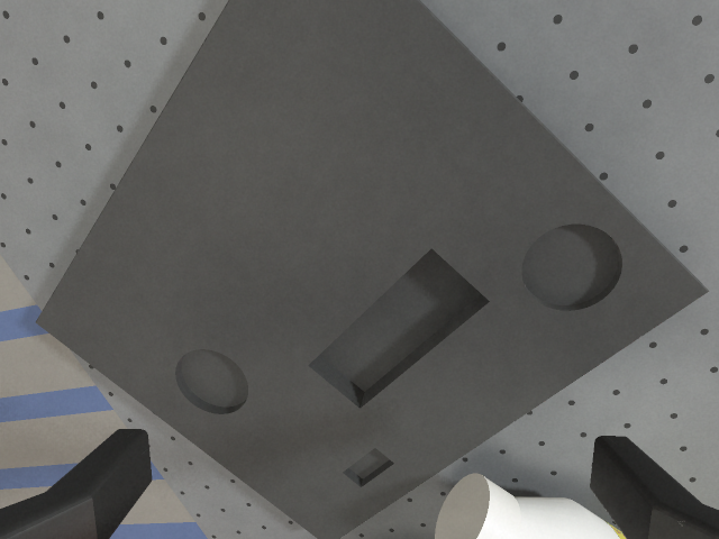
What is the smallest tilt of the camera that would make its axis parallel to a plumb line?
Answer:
Approximately 25°
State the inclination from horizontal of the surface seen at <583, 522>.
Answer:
Approximately 84°
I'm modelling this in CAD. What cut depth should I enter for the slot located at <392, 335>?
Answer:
Approximately 0.010 meters
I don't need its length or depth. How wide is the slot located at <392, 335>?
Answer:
Approximately 0.025 meters
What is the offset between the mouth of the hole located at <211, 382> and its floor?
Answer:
Approximately 0.004 meters
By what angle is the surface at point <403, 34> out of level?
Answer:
Approximately 0°
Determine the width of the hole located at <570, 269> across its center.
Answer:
Approximately 0.027 meters
